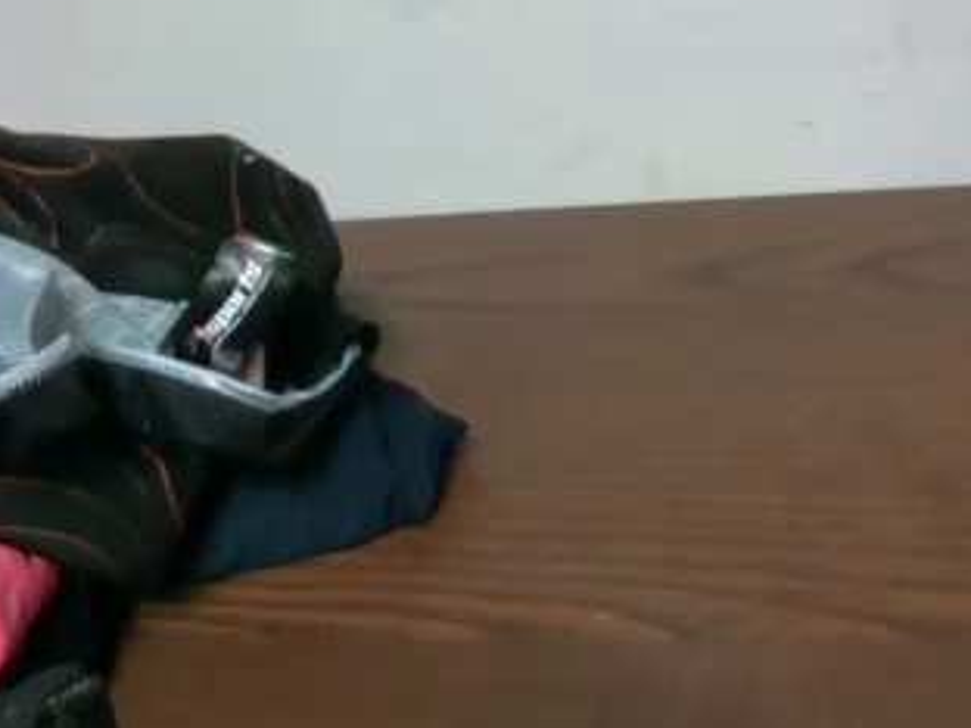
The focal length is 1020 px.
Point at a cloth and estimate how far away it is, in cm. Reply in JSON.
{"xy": [300, 511], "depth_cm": 36.7}
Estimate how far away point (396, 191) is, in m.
0.637
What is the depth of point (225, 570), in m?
0.367
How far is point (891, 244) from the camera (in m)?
0.542
